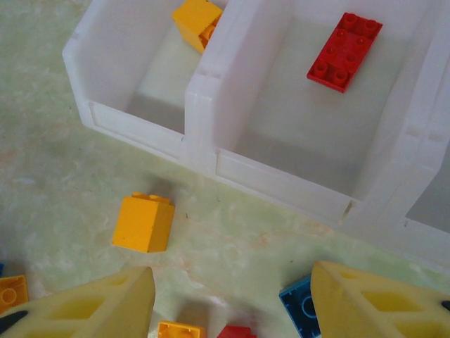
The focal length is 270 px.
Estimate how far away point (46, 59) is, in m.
0.319
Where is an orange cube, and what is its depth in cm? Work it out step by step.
Pixel: (144, 222)
Edge pixels: (137, 251), (151, 194)
Span in the image = sqrt((151 - 137)**2 + (251 - 194)**2) = 59 px
Physical span ~ 4.3 cm
Depth = focal length * physical span / span in the image = 270 * 4.3 / 59 = 19.7 cm
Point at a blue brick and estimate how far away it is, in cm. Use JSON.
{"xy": [301, 305], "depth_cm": 17.8}
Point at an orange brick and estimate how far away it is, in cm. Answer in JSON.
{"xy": [197, 17], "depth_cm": 23.9}
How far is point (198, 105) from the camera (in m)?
0.172
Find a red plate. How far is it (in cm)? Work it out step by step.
Pixel: (344, 51)
Edge pixels: (325, 85), (363, 18)
Span in the image = sqrt((363 - 325)**2 + (85 - 18)**2) = 77 px
Physical span ~ 6.3 cm
Depth = focal length * physical span / span in the image = 270 * 6.3 / 77 = 22.1 cm
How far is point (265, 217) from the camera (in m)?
0.219
